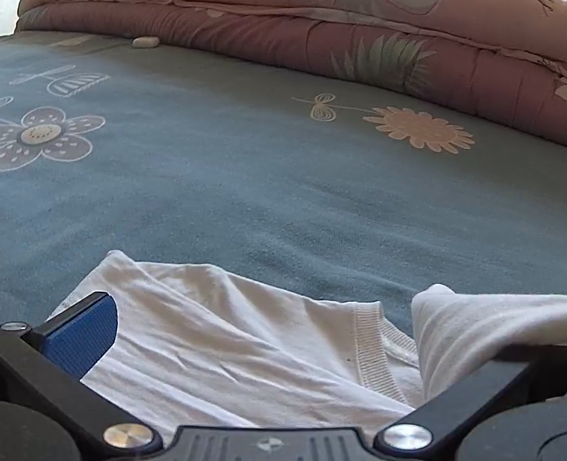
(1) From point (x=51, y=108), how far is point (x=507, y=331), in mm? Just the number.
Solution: 628
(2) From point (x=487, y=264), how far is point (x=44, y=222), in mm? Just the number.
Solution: 362
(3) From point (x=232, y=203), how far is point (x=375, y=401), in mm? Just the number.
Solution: 223
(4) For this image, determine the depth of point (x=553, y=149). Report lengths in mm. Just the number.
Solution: 605
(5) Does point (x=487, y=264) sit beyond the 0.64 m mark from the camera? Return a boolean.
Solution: False
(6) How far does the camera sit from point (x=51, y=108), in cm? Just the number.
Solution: 57
